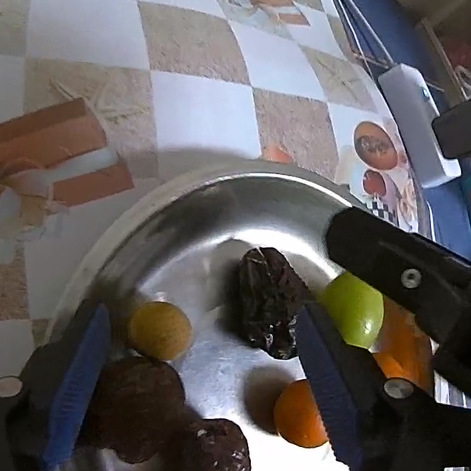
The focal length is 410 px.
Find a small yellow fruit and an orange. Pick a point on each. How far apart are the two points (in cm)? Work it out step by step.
Small yellow fruit: pixel (159, 331), depth ≈ 15.7 cm
Orange: pixel (296, 415), depth ≈ 16.8 cm
Difference across the image ≈ 7.7 cm
Depth difference = 16.8 − 15.7 = 1.1 cm
Distance = √(difference across the image² + depth difference²) = √(7.7² + 1.1²) = 7.8 cm
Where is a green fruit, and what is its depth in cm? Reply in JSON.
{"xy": [355, 303], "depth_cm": 19.7}
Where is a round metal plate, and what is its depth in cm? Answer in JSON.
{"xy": [177, 247], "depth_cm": 18.8}
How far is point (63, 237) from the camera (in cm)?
17.0
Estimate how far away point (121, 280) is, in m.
0.162
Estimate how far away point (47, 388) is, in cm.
8.0
